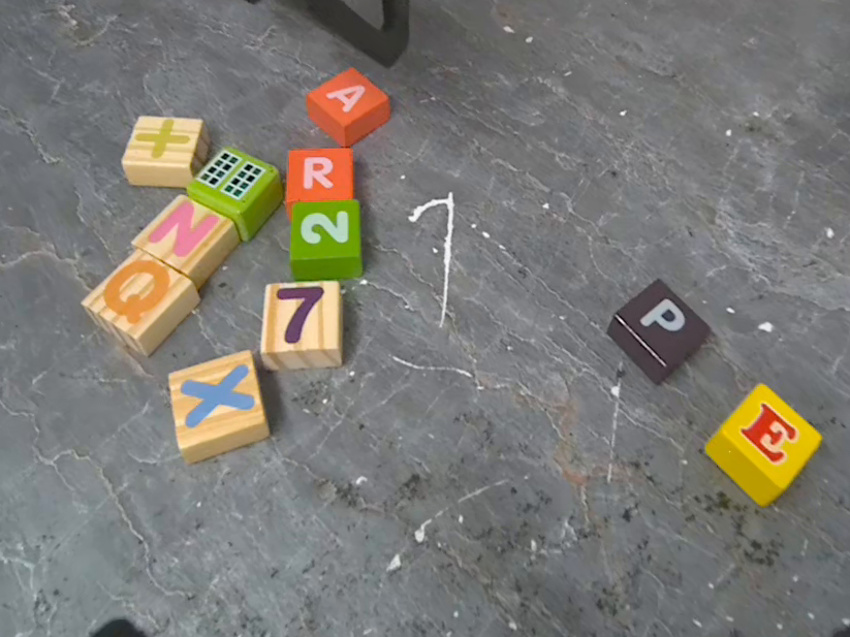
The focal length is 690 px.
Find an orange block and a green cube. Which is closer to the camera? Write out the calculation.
Orange block: at (345, 107), depth ≈ 33.9 cm
Green cube: at (235, 185), depth ≈ 30.1 cm
Comparison: 30.1 < 33.9
Closer to the camera: green cube
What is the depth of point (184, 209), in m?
0.30
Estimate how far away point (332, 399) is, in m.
0.27
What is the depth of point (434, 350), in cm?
28.7
